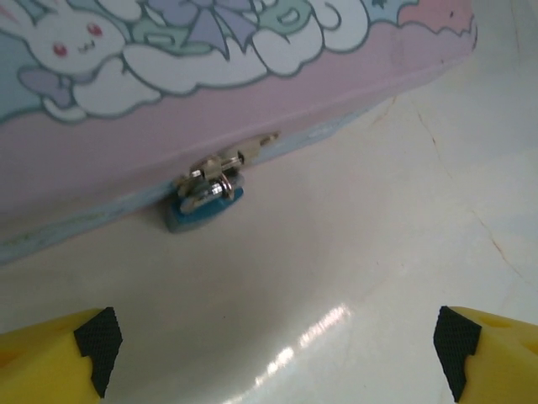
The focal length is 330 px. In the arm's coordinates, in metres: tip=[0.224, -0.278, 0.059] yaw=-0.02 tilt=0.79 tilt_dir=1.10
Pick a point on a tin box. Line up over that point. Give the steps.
Tin box: at (277, 80)
Going straight down, the gripper lands at: (234, 309)
Gap right in the image ≈ -0.014 m (as if seen from straight overhead; perspective puts the point's pixel right of the landing spot)
Gap up in the image ≈ 0.053 m
Image right, in the arm's axes = (cos(yaw), sin(yaw)) = (cos(-0.02), sin(-0.02)) = (1.000, -0.020)
Image up, in the arm's axes = (-sin(yaw), cos(yaw)) = (0.020, 1.000)
Move = gap right × image right + gap up × image up = -0.014 × (1.000, -0.020) + 0.053 × (0.020, 1.000) = (-0.013, 0.053) m
Goal = tip + move = (0.224, -0.278) + (-0.013, 0.053) = (0.211, -0.225) m
Length of the move = √((-0.013)² + 0.053²) = 0.055 m
Lined up to begin with (within 0.02 m)? 0.055 ≥ 0.02, so no
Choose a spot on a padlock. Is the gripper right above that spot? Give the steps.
Padlock: at (202, 199)
Going straight down, the gripper lands at: (234, 309)
Gap right in the image ≈ -0.022 m
Gap up in the image ≈ 0.035 m
Image right, in the arm's axes = (cos(yaw), sin(yaw)) = (cos(-0.02), sin(-0.02)) = (1.000, -0.020)
Image up, in the arm's axes = (-sin(yaw), cos(yaw)) = (0.020, 1.000)
Move = gap right × image right + gap up × image up = -0.022 × (1.000, -0.020) + 0.035 × (0.020, 1.000) = (-0.021, 0.035) m
Goal = tip + move = (0.224, -0.278) + (-0.021, 0.035) = (0.203, -0.243) m
Length of the move = √((-0.021)² + 0.035²) = 0.041 m
Lined up (within 0.02 m)? 0.041 ≥ 0.02, so no
